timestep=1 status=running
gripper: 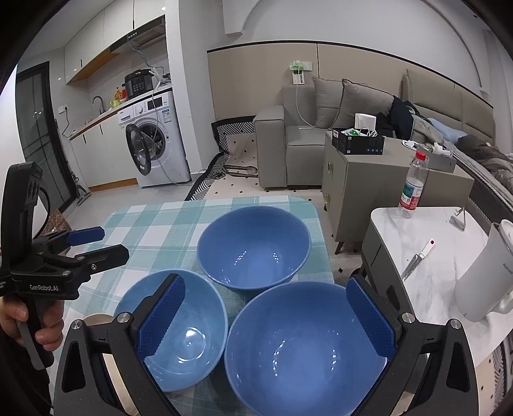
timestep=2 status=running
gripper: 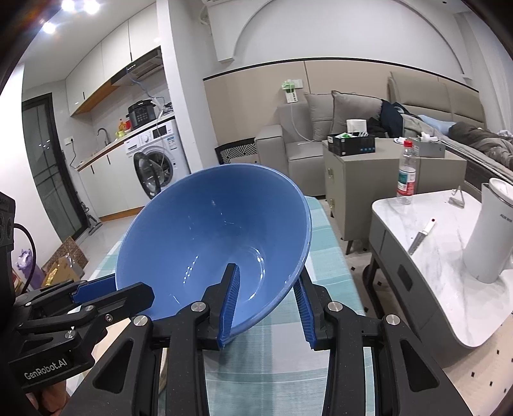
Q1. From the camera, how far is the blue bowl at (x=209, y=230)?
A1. Roughly 202 mm.

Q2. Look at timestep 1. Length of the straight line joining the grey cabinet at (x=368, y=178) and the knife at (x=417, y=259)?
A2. Roughly 326 mm.

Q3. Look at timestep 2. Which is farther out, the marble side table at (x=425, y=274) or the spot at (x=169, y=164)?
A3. The spot at (x=169, y=164) lies farther out.

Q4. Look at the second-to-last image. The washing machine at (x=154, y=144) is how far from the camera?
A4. The washing machine at (x=154, y=144) sits about 1341 mm away.

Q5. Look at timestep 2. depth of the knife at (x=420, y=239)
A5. Roughly 417 mm.

